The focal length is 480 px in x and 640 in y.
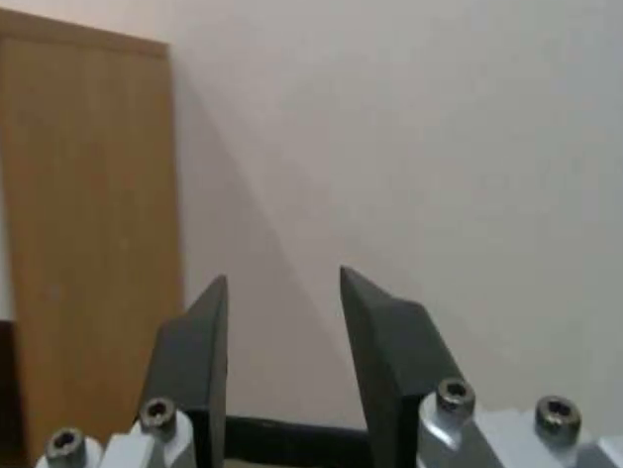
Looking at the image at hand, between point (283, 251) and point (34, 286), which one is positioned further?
point (283, 251)

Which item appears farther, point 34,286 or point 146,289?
point 146,289

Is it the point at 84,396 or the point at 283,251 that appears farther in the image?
the point at 283,251

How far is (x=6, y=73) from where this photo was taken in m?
0.316

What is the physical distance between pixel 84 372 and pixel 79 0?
38.8cm

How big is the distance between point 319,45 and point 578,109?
0.298 metres

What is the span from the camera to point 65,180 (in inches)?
15.40

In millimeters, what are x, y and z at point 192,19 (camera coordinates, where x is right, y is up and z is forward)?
(-151, 203, 605)

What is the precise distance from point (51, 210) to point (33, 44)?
97mm

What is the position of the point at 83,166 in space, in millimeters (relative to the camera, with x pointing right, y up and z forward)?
(-208, 47, 421)

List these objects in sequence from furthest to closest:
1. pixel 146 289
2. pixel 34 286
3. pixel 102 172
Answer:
pixel 146 289 → pixel 102 172 → pixel 34 286

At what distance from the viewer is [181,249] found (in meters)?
0.660

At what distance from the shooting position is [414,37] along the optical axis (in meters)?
0.588

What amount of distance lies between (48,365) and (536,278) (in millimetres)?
550

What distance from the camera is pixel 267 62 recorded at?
0.606m

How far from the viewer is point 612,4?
568mm

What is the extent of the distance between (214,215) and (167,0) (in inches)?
8.42

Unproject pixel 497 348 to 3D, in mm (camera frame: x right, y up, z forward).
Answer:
(234, -110, 642)

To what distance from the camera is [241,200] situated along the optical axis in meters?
0.639

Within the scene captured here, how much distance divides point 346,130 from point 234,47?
160mm

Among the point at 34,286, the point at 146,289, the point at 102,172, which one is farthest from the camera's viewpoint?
the point at 146,289

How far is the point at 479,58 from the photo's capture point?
0.586 metres

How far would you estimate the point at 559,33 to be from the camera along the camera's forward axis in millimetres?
576
